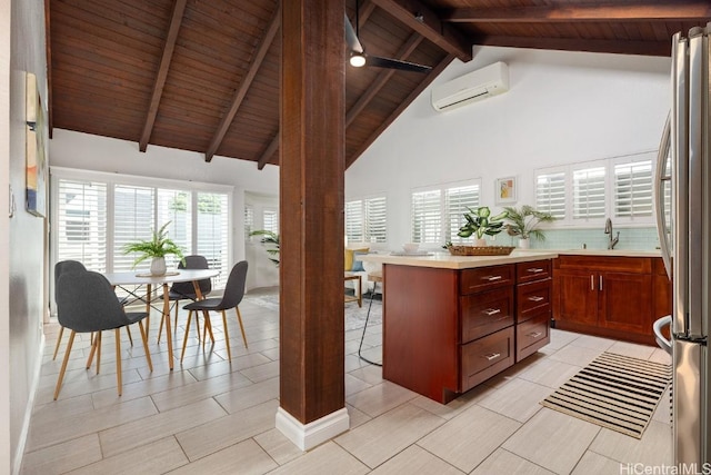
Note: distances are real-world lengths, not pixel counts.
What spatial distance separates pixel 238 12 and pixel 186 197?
3.08 meters

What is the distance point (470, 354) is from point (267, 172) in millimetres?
5870

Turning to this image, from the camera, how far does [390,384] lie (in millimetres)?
2432

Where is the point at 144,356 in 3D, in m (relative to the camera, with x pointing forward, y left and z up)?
(3.05, 1.90, -1.07)

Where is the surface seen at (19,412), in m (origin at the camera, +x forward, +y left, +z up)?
(1.65, 1.65, -0.85)

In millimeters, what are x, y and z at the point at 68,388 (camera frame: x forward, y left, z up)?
(2373, 2018, -1062)

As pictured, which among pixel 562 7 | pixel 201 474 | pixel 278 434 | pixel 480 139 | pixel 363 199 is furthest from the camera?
pixel 363 199

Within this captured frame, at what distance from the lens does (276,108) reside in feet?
18.4

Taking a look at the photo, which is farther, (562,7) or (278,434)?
(562,7)

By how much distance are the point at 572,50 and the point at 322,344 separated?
4602mm

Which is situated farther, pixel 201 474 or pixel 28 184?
pixel 28 184

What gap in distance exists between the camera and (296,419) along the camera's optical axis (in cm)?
176

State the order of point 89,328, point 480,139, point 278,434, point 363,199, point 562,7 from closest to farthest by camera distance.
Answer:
point 278,434 < point 89,328 < point 562,7 < point 480,139 < point 363,199

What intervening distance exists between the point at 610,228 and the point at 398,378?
318 centimetres

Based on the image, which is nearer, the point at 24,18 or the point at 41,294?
the point at 24,18

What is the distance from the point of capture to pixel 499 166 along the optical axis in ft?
15.9

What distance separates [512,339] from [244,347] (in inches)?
94.1

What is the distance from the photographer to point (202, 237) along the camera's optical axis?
5.99m

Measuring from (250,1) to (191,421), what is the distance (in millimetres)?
4318

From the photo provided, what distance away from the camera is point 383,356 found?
2527mm

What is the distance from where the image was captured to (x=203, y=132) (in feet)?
18.6

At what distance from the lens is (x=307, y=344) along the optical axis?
5.59 ft

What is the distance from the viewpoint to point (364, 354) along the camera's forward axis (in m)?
3.10
